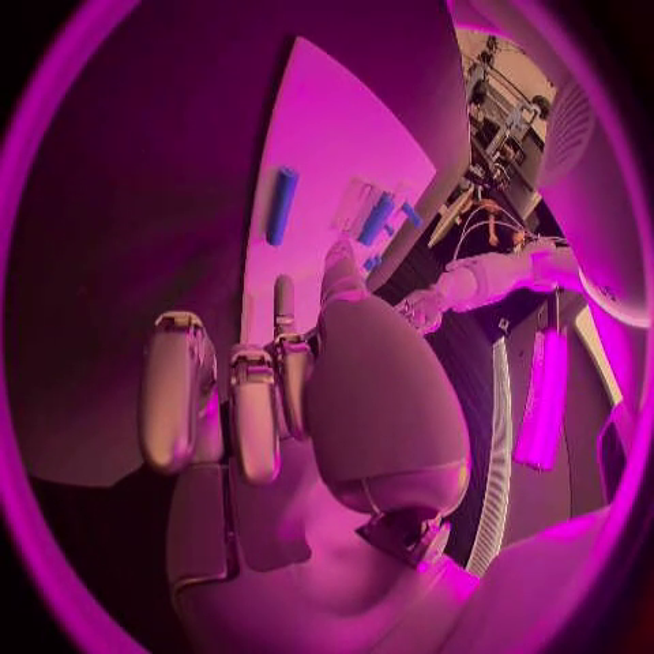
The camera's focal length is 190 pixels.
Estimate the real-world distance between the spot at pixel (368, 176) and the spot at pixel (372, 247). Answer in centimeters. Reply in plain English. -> Taking depth into account, the spot at pixel (368, 176) and the spot at pixel (372, 247) are 16.6 centimetres apart.
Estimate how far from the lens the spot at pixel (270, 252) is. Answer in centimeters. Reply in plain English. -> The spot at pixel (270, 252) lies at roughly 16.8 centimetres from the camera.
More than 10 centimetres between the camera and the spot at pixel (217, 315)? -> Yes.
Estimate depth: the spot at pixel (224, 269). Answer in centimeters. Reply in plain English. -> The range from the camera to the spot at pixel (224, 269) is 14.4 centimetres.
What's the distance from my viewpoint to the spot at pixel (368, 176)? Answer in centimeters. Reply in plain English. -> The scene depth at the spot at pixel (368, 176) is 17.9 centimetres.
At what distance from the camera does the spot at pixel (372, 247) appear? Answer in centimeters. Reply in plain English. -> Judging by eye, the spot at pixel (372, 247) is 33.8 centimetres from the camera.
